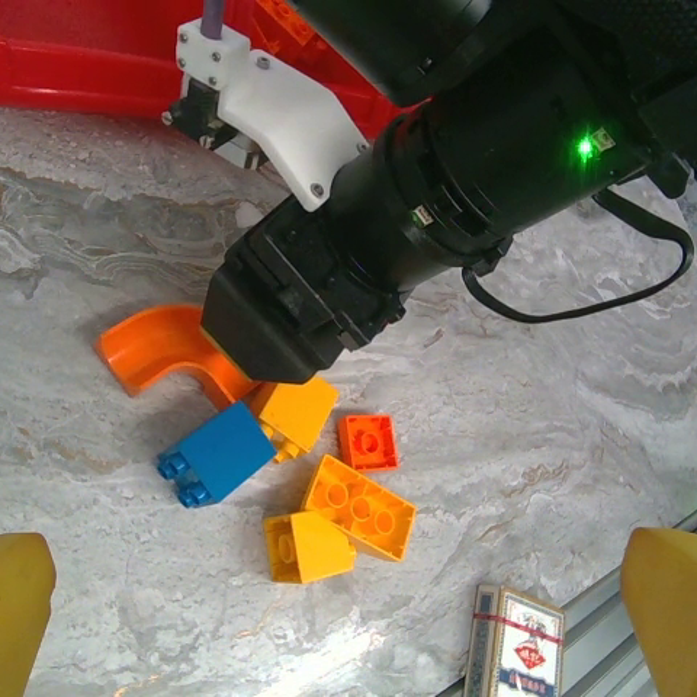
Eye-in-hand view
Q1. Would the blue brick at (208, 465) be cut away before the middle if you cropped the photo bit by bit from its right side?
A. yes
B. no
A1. B.

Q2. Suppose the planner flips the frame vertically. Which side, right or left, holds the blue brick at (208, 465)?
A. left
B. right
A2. A.

